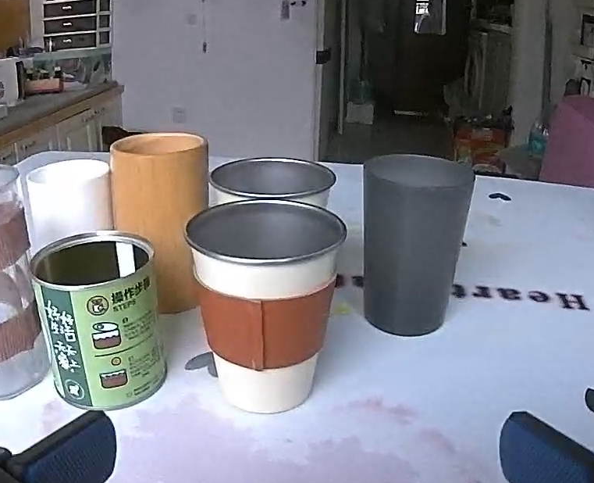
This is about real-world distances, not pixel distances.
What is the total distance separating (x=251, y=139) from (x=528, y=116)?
144.3cm

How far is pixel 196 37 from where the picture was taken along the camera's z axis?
9.486 feet

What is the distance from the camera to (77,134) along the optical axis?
8.674 feet

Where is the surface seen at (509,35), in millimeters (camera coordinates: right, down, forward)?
(1256, -1245, 3176)

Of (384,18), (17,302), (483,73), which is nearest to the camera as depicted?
(17,302)

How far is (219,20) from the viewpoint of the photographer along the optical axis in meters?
2.839

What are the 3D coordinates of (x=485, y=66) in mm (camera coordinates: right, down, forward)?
(1236, -1171, 3597)

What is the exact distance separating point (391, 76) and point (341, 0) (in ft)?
3.645

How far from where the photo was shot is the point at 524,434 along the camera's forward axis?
122 millimetres

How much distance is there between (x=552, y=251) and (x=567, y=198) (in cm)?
19.0

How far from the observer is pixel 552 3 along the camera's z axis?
241.6 centimetres

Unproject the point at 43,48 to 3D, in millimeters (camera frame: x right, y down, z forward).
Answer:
(-1387, -1076, 2868)

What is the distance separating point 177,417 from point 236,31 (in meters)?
2.806

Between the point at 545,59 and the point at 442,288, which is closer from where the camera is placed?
the point at 442,288

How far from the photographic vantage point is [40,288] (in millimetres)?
292

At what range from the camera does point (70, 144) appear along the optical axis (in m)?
2.568

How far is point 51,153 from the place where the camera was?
2.840 ft

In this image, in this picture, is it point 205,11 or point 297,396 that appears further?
point 205,11

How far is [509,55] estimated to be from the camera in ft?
10.425

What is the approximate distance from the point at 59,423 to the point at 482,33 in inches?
155.78

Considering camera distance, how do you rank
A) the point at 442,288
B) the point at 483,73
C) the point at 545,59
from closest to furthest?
the point at 442,288, the point at 545,59, the point at 483,73

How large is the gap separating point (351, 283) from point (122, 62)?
290.3 centimetres

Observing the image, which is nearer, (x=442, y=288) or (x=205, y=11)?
(x=442, y=288)
